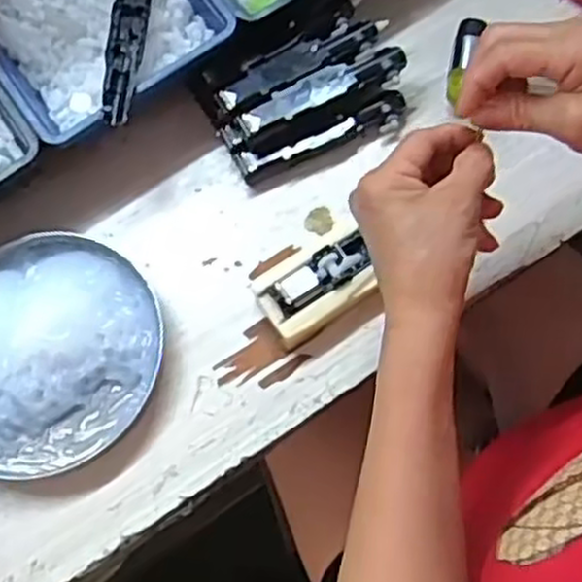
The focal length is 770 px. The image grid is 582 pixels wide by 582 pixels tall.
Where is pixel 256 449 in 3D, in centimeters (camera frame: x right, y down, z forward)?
(-2.0, 9.0, 45.6)

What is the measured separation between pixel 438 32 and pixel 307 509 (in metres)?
0.36

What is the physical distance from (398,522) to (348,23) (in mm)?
328

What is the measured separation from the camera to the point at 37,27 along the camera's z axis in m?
0.52

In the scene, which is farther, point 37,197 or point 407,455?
point 37,197

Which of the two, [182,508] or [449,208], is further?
[182,508]

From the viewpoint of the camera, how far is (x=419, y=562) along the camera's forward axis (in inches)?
13.94

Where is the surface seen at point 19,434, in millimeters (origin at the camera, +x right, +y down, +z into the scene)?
(-158, 83, 466)

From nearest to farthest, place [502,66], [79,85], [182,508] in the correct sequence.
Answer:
[502,66], [182,508], [79,85]

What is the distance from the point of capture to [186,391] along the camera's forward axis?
1.543ft

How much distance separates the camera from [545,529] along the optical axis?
0.982 feet

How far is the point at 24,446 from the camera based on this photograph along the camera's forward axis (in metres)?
0.46

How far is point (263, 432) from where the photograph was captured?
458mm

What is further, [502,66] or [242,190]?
[242,190]

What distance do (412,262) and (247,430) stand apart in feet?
0.52

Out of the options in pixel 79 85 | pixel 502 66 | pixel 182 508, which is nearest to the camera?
pixel 502 66

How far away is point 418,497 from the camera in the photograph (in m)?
0.36

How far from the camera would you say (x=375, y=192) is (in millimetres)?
375

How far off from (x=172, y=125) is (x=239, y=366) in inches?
7.02

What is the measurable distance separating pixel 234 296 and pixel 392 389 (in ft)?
0.50

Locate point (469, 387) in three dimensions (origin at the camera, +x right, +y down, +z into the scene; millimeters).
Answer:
(213, 113, 927)

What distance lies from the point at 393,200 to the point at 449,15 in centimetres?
24.5

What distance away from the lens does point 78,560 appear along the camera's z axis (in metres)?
0.44
